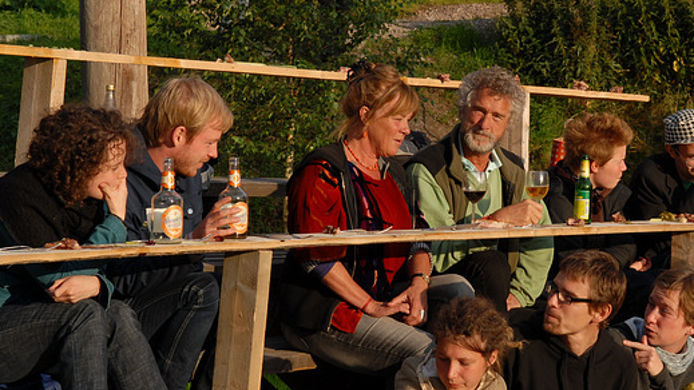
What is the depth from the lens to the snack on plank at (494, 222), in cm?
451.2
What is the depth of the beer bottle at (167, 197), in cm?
357.6
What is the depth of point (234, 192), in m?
3.75
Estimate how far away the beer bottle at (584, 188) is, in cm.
498.8
